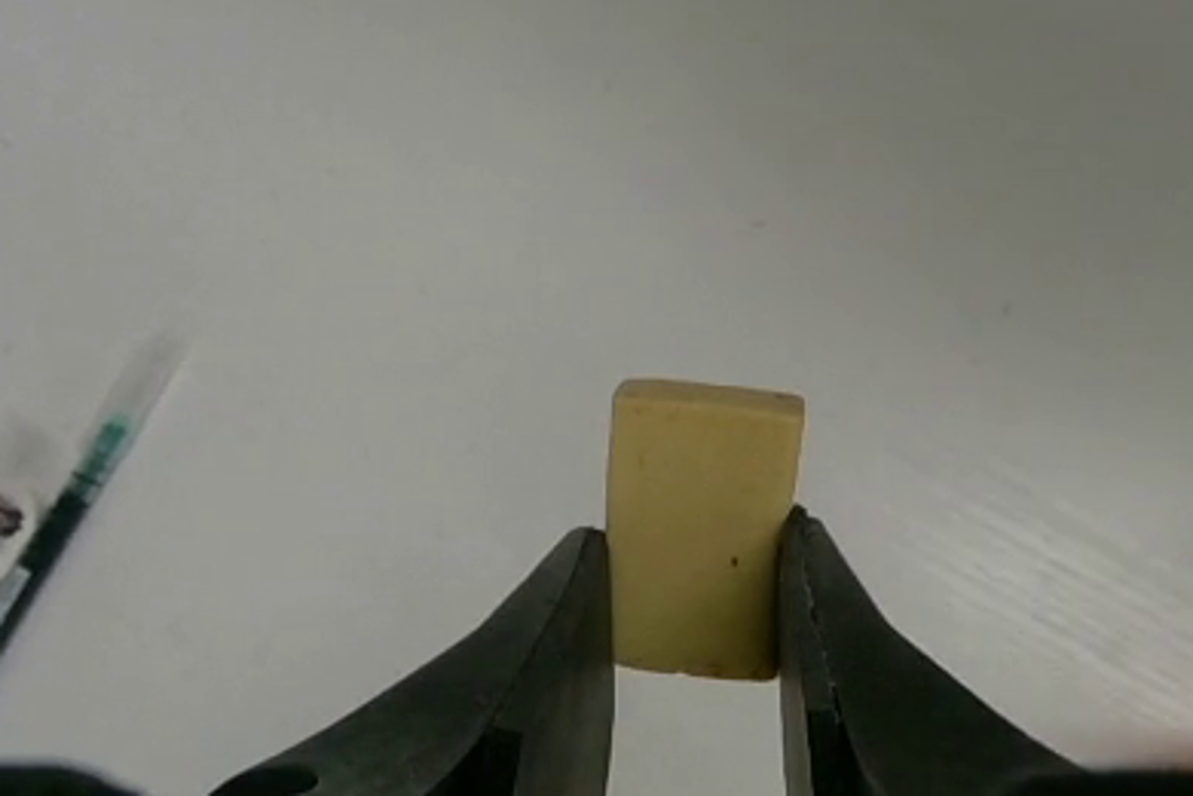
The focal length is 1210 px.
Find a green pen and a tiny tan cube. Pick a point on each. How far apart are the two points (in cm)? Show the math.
Green pen: at (157, 362), depth ≈ 41.0 cm
Tiny tan cube: at (698, 454), depth ≈ 14.0 cm
Difference in the image plane ≈ 19.5 cm
Depth difference = 41.0 − 14.0 = 27.0 cm
Distance = √(difference in the image plane² + depth difference²) = √(19.5² + 27.0²) = 33.3 cm
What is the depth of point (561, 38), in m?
0.433
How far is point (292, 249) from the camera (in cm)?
41.8
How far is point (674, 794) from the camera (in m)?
0.358
